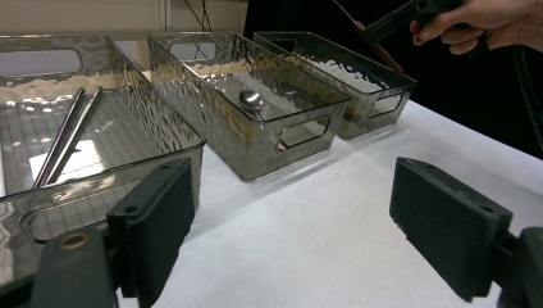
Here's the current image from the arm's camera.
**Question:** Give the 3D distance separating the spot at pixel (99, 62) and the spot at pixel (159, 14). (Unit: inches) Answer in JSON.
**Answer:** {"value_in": 39.4}

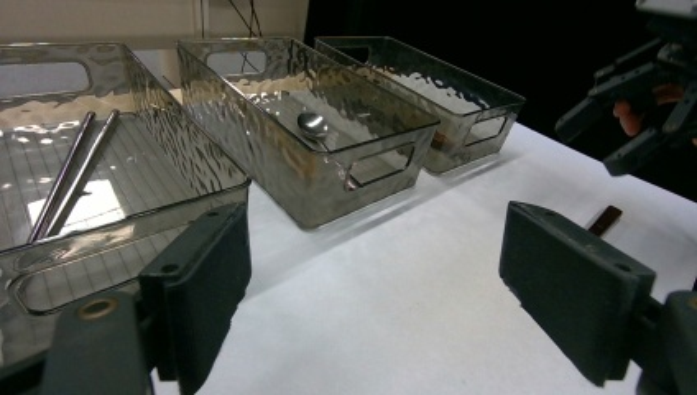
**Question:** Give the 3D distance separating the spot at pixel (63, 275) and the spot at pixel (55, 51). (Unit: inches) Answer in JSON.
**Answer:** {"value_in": 8.6}

